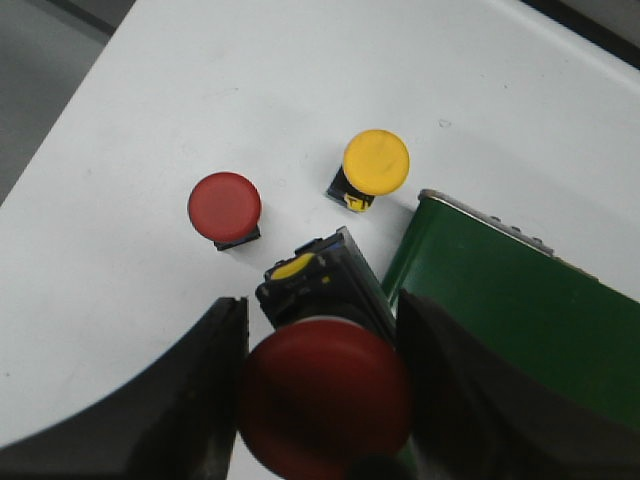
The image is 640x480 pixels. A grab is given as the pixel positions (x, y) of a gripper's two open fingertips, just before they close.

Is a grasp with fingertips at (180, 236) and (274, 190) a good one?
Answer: Yes

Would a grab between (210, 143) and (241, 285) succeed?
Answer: Yes

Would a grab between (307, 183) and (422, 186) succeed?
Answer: Yes

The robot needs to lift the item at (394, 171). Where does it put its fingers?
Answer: [[332, 136], [398, 208]]

